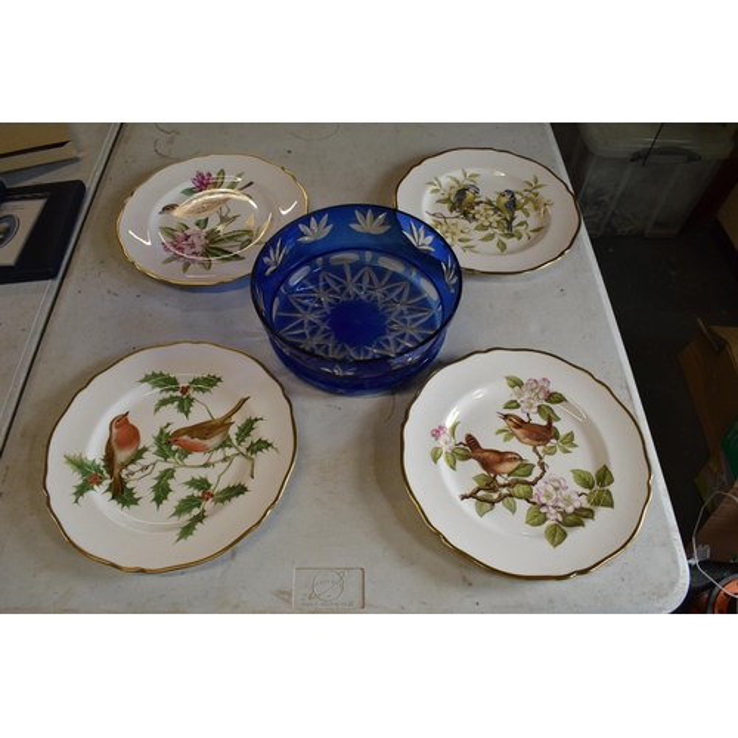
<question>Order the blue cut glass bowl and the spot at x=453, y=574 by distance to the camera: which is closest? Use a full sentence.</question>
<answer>In the comparison between the blue cut glass bowl and the spot at x=453, y=574, the closer to the camera is the spot at x=453, y=574.</answer>
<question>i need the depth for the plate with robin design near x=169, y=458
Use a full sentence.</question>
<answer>Seen from the camera, the plate with robin design near x=169, y=458 lies at a depth of 949 millimetres.</answer>
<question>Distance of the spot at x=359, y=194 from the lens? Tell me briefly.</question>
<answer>The spot at x=359, y=194 sits 1189 millimetres from the camera.</answer>
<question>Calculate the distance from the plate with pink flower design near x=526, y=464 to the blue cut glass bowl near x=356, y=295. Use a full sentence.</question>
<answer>A straight line from the plate with pink flower design near x=526, y=464 to the blue cut glass bowl near x=356, y=295 would be 273 millimetres long.</answer>
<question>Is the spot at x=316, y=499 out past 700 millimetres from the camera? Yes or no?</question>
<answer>yes</answer>
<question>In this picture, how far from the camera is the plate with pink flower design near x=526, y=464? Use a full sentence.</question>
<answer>Judging by eye, the plate with pink flower design near x=526, y=464 is 937 millimetres from the camera.</answer>
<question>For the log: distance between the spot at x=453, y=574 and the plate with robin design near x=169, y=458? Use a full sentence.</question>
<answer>The spot at x=453, y=574 and the plate with robin design near x=169, y=458 sit about 312 millimetres from each other.</answer>
